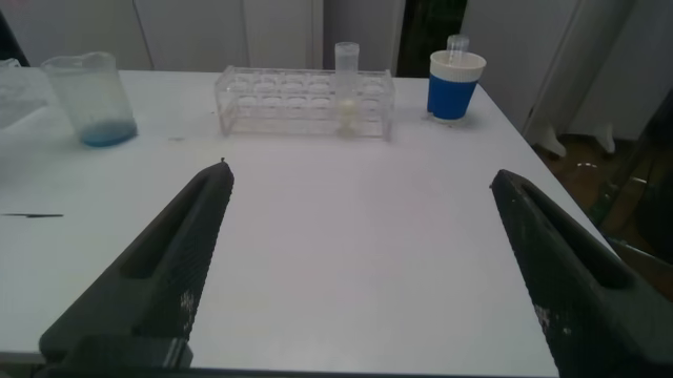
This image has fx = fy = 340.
camera to point (451, 300) distance pls
No need to be exact.
Answer:
29 cm
Please determine whether point (217, 315) is closer to the camera than point (473, 250). Write 1 for yes and 0 for no.
Answer:
1
Which one is more distant from the lens: point (42, 303) or point (160, 105)?
Answer:
point (160, 105)
